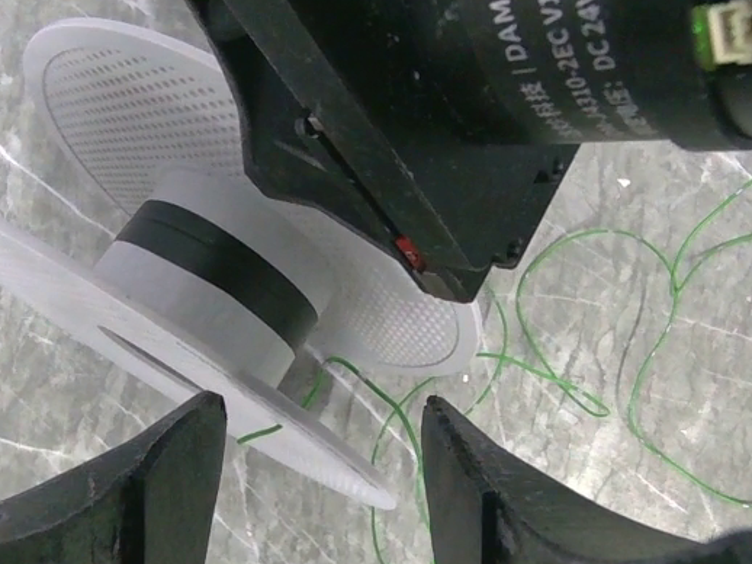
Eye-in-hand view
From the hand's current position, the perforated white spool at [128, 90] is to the left.
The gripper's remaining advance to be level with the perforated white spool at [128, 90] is ten centimetres.
